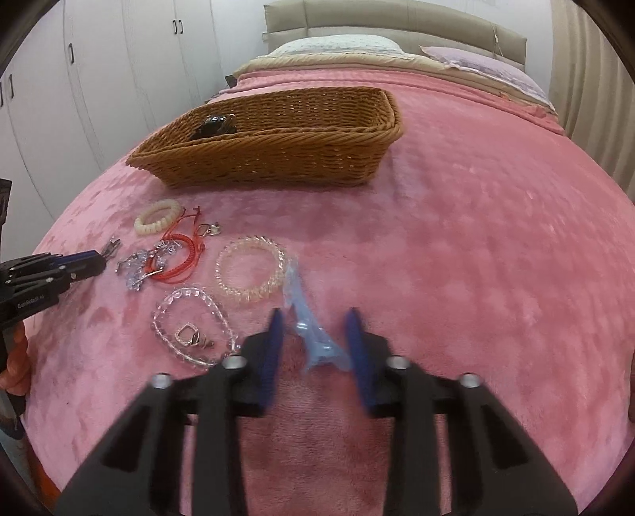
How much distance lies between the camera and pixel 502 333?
0.106 metres

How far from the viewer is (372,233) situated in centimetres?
16.6

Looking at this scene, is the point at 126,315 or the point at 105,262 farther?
the point at 105,262

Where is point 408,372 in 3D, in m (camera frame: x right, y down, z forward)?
(0.030, 0.038, 0.071)

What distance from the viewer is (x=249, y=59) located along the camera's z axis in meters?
1.416

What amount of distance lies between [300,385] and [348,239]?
99 mm

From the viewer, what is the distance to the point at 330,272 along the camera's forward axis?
14.6 centimetres

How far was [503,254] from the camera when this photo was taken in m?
0.145

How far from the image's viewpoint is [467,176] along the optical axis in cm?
22.0

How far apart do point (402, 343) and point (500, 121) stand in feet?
2.324

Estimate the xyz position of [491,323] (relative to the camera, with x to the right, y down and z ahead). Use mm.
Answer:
(101, 38, 112)

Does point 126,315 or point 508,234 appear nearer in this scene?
point 126,315

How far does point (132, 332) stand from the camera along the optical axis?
0.122 metres

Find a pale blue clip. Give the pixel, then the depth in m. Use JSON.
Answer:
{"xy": [314, 337], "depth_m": 0.116}

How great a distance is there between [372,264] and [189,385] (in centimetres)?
11.9

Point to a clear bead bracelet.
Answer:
[191, 326]

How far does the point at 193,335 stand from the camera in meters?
0.123

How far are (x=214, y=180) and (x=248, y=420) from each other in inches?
8.47

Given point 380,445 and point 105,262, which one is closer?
point 380,445
